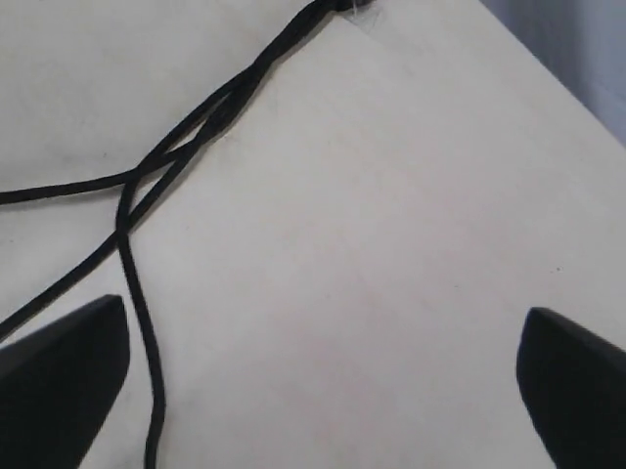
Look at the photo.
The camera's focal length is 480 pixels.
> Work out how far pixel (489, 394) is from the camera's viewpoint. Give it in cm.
~32.3 cm.
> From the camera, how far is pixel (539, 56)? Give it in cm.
~61.4 cm.
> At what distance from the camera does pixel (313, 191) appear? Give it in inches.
~12.9 in.
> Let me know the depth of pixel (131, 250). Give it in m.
~0.280 m.
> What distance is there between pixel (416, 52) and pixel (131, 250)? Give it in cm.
~26.8 cm.
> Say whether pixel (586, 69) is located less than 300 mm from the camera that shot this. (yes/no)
No.
